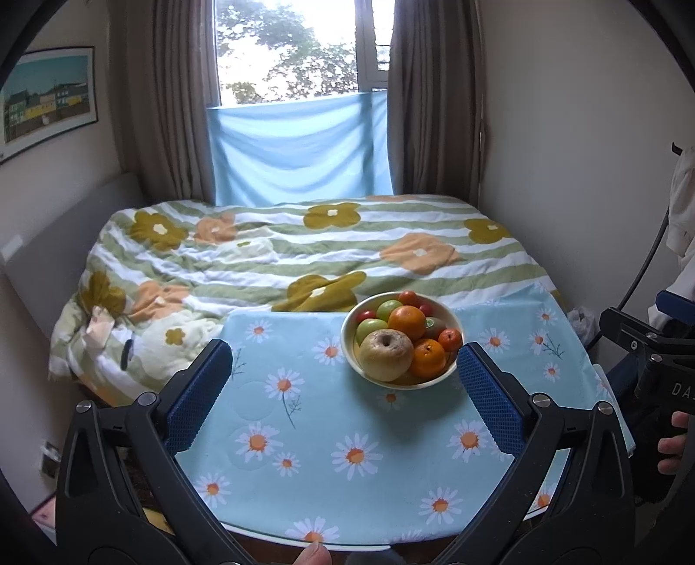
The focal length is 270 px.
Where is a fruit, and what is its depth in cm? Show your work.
Location: (398, 341)
Edges: (370, 379), (399, 331)
Span in the image = √((399 - 370)² + (379 - 331)²) = 56 px
Actual span ≈ 7.3 cm
Depth = focal length × actual span / span in the image = 270 × 7.3 / 56 = 35.2 cm
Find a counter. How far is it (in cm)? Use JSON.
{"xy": [330, 478], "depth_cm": 25.0}
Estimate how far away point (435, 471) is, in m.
0.245
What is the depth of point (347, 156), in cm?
153.7
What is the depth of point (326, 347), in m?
0.429
